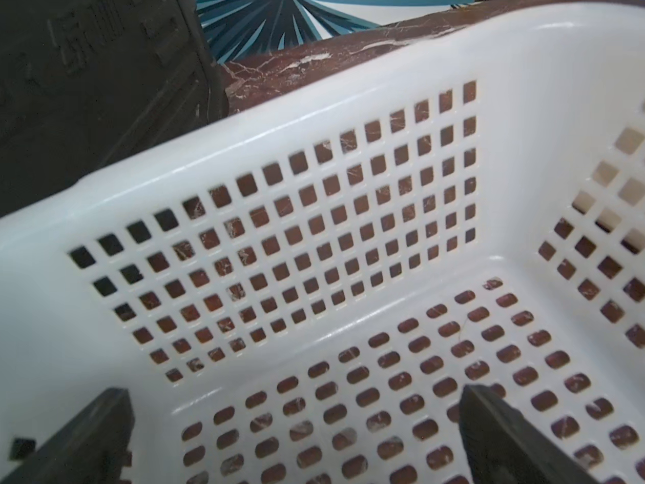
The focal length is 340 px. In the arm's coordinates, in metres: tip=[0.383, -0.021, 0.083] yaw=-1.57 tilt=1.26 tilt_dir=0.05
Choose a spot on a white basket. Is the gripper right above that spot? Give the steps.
White basket: pixel (303, 309)
Going straight down, the gripper lands at: (321, 455)
Offset right in the picture: about -0.004 m
Offset up in the picture: about 0.051 m
Picture right, in the arm's axes = (cos(yaw), sin(yaw)) = (cos(-1.57), sin(-1.57)) = (0.001, -1.000)
Picture up, in the arm's axes = (-sin(yaw), cos(yaw)) = (1.000, 0.001)
Move = offset right * picture right + offset up * picture up = -0.004 * (0.001, -1.000) + 0.051 * (1.000, 0.001) = (0.051, 0.004) m
Goal = tip + move = (0.383, -0.021) + (0.051, 0.004) = (0.434, -0.017) m
Distance to move = sqrt(0.051^2 + 0.004^2) = 0.051 m
Lined up (within 0.02 m)? 0.051 >= 0.02, so no
